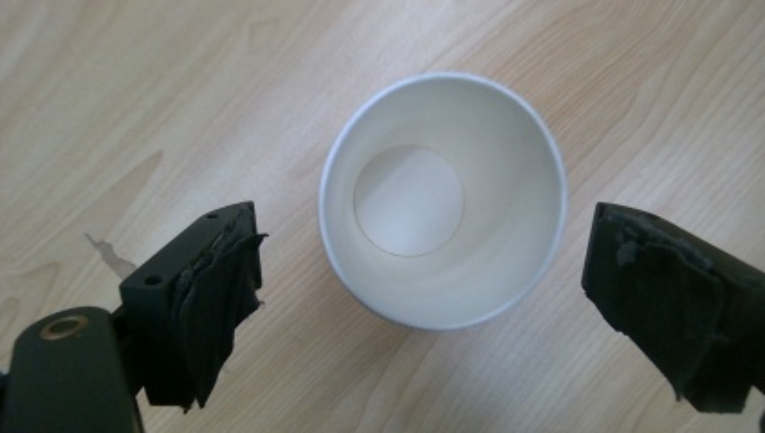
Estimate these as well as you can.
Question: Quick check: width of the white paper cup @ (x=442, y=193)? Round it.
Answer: 3 inches

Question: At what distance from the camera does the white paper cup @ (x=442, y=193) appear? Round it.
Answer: 7 inches

